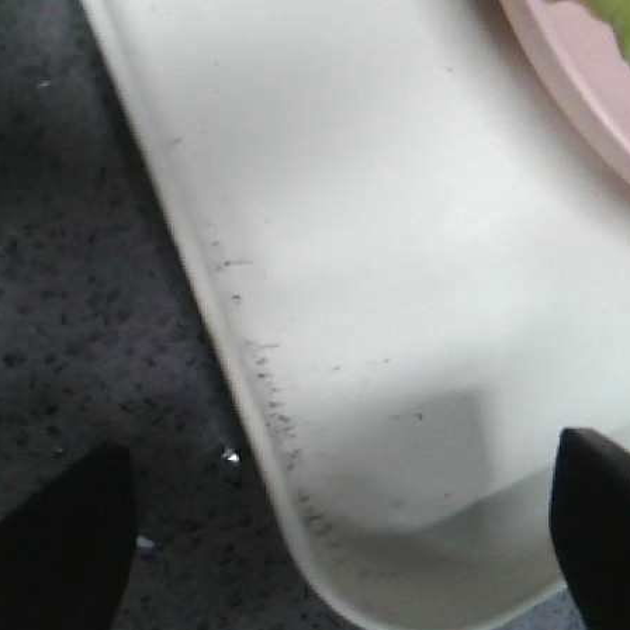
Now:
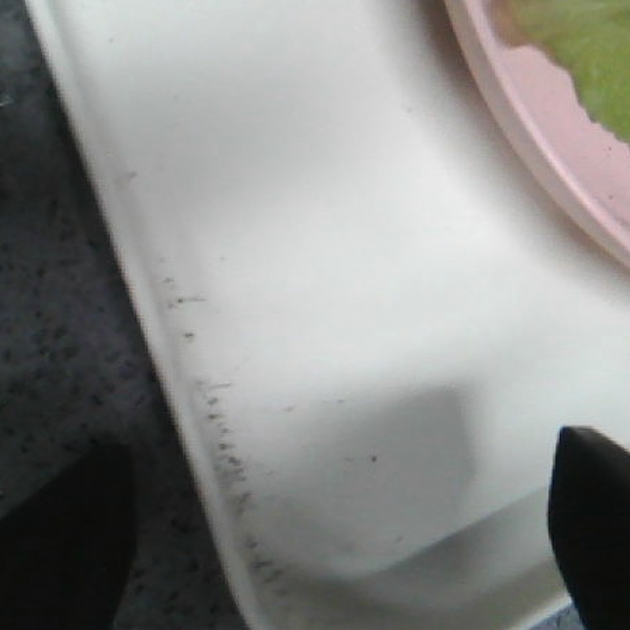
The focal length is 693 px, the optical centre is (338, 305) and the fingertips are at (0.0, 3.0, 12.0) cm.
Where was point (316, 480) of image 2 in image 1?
[364, 437]
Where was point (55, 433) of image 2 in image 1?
[112, 393]
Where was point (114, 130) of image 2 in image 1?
[159, 96]
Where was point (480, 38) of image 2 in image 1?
out of view
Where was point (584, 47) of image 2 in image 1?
[625, 0]
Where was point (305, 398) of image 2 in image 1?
[351, 358]
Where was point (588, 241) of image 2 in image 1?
out of view
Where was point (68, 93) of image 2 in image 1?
[113, 60]
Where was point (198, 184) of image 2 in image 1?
[243, 149]
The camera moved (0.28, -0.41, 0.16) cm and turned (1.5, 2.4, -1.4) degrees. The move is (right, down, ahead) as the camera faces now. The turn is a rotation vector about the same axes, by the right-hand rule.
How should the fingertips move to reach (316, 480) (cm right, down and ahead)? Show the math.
In image 1: (364, 437)
Lens distortion: small
Corrected for the turn = (364, 437) rotated by (-1.5, -2.4, 1.4) degrees = (332, 456)
Shift in y = 456 − 480 = -24 px
Pixels from centre = 456 − 305 = 151 px
Depth = (focal length × move down − pixels from centre × move ahead) ÷ shift = (693 × (-0.41) − 151 × 0.16) ÷ (-24) = (-284.13 − 24.16) ÷ (-24) = -308.29 ÷ (-24) = 12.8 cm
Right of the camera = (x − centre x) × depth ÷ focal length = (316 − 338) × 12.8 ÷ 693 = -0.4 cm
Down from the camera = (y − centre y) × depth ÷ focal length = (480 − 305) × 12.8 ÷ 693 = 3.2 cm
Offset = (right, down, depth) − fingertips = (-0.4, 3.2, 12.8) − (0.0, 3.0, 12.0) = (-0.4, 0.2, 0.8) cm
Between the fingers? maybe
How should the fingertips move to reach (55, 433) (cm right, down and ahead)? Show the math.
In image 1: (112, 393)
Lens distortion: small
Corrected for the turn = (112, 393) rotated by (-1.5, -2.4, 1.4) degrees = (76, 407)
Shift in y = 407 − 433 = -26 px
Pixels from centre = 407 − 305 = 102 px
Depth = (focal length × move down − pixels from centre × move ahead) ÷ shift = (693 × (-0.41) − 102 × 0.16) ÷ (-26) = (-284.13 − 16.32) ÷ (-26) = -300.45 ÷ (-26) = 11.6 cm
Right of the camera = (x − centre x) × depth ÷ focal length = (55 − 338) × 11.6 ÷ 693 = -4.7 cm
Down from the camera = (y − centre y) × depth ÷ focal length = (433 − 305) × 11.6 ÷ 693 = 2.1 cm
Offset = (right, down, depth) − fingertips = (-4.7, 2.1, 11.6) − (0.0, 3.0, 12.0) = (-4.7, -0.9, -0.4) cm
Between the fingers? maybe
